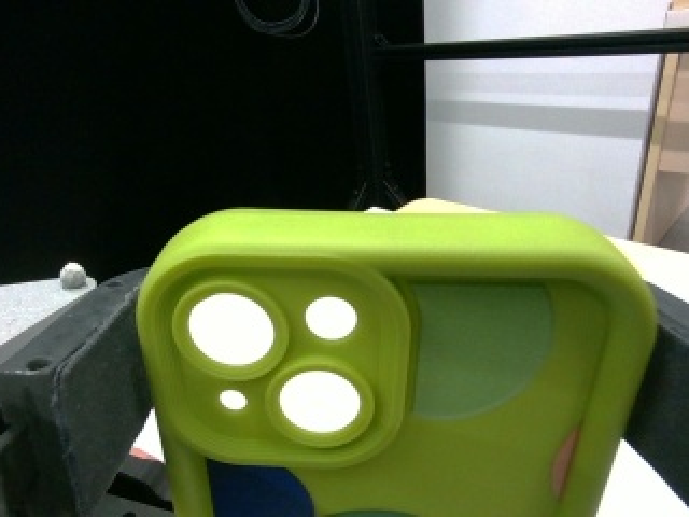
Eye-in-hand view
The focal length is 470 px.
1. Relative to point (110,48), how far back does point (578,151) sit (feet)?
Taking point (110,48) as the reference, point (578,151) is farther away by 1.2 ft.
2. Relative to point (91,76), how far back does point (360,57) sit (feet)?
Taking point (91,76) as the reference, point (360,57) is farther away by 1.2 ft.
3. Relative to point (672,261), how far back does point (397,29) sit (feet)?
Taking point (672,261) as the reference, point (397,29) is farther away by 3.0 ft.
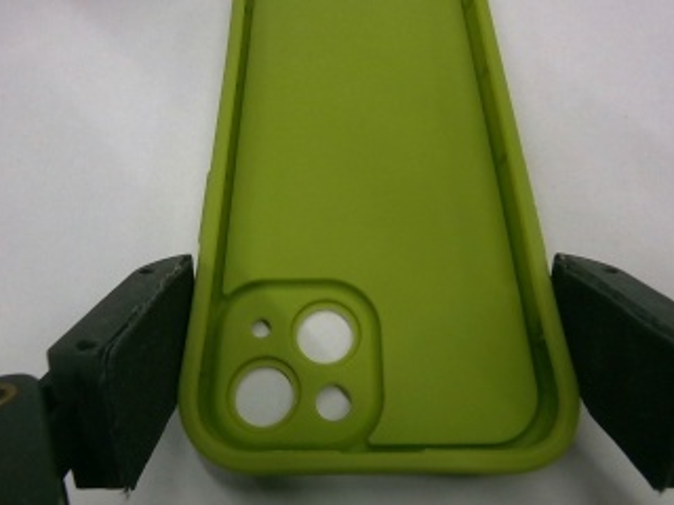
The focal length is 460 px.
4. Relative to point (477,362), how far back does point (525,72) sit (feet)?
Taking point (477,362) as the reference, point (525,72) is farther away by 0.2 ft.
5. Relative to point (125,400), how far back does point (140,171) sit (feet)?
Taking point (125,400) as the reference, point (140,171) is farther away by 0.2 ft.
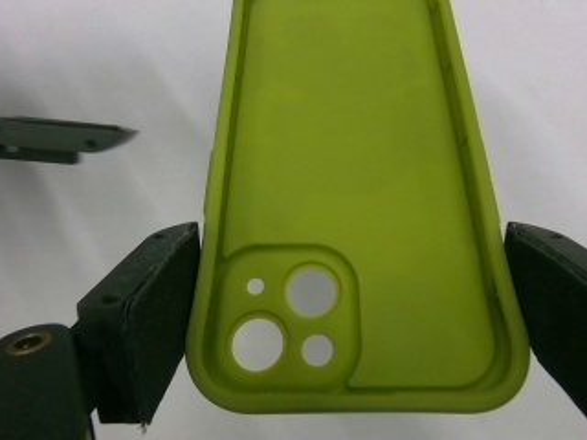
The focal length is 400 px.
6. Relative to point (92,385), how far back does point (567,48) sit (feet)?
Taking point (92,385) as the reference, point (567,48) is farther away by 0.6 ft.
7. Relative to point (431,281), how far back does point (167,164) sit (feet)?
Taking point (431,281) as the reference, point (167,164) is farther away by 0.5 ft.
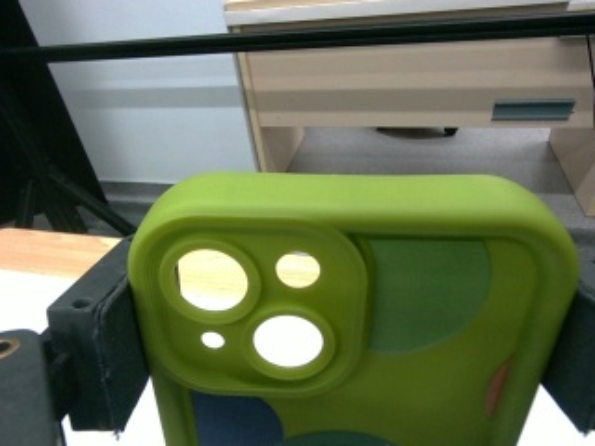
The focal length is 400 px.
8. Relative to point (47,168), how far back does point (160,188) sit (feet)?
Taking point (47,168) as the reference, point (160,188) is farther away by 1.0 ft.
